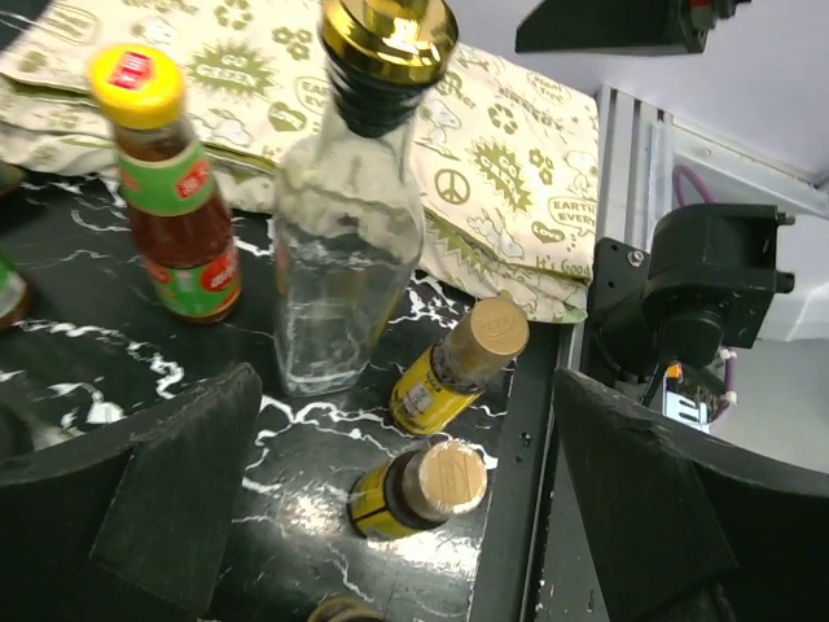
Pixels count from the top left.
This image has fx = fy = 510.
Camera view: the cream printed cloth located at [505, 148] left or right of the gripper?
right
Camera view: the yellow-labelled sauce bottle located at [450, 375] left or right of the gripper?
right
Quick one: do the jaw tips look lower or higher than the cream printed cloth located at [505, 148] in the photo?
lower
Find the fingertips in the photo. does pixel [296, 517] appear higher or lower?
lower
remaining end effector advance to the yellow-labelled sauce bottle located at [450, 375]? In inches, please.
2.4
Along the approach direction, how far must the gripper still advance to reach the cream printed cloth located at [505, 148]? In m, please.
0.311
